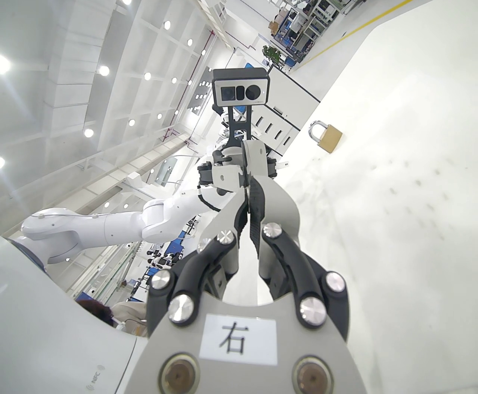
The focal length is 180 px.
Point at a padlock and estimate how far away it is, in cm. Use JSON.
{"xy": [331, 135], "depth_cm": 32.0}
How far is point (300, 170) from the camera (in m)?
0.400
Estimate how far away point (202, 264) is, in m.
0.075
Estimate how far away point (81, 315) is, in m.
0.316
